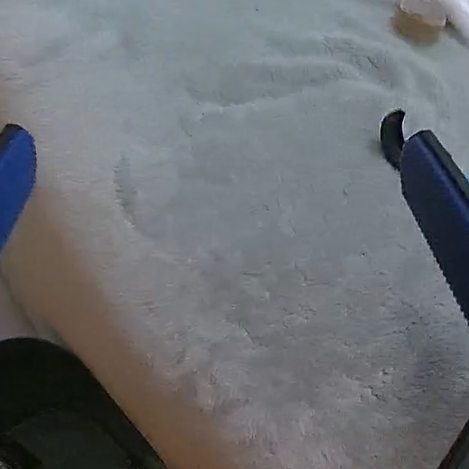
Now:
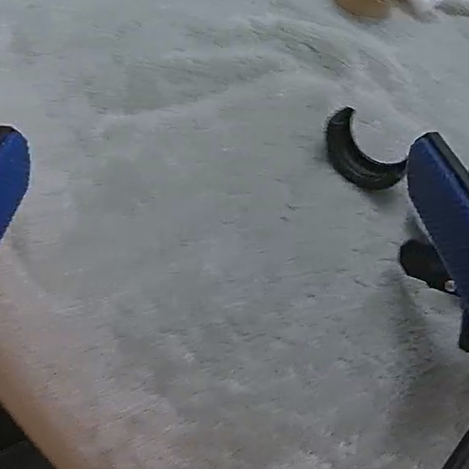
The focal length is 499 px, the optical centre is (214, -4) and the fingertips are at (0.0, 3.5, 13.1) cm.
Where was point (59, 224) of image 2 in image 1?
[164, 187]
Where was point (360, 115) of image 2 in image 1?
[409, 118]
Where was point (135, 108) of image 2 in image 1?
[227, 100]
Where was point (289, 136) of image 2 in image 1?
[351, 130]
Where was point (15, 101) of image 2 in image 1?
[124, 89]
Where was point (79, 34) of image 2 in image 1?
[177, 37]
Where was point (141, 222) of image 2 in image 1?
[231, 190]
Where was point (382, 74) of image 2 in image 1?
[429, 87]
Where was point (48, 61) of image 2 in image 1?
[151, 58]
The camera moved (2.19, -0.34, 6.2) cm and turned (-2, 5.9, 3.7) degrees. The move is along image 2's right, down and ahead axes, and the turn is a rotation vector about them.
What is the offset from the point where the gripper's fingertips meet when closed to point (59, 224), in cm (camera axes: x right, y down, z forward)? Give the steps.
In image 1: (164, 187)
Lens distortion: too large to triangulate
Depth by eye ~ 20.6 cm
Right of the camera ~ -7.2 cm
Down from the camera ~ 10.6 cm
From the fingertips = (right, down, depth) - fingertips = (-7.2, 10.6, 20.6) - (0.0, 3.5, 13.1) = (-7.2, 7.1, 7.5) cm
If I closed now, would that point be between the fingertips? no
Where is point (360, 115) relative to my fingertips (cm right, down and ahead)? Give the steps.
In image 1: (409, 118)
Lens distortion: too large to triangulate
Depth by eye ~ 28.5 cm
Right of the camera ~ 8.7 cm
Down from the camera ~ 7.2 cm
From the fingertips = (right, down, depth) - fingertips = (8.7, 7.2, 28.5) - (0.0, 3.5, 13.1) = (8.7, 3.7, 15.4) cm
If I closed now, would that point be between the fingertips? no
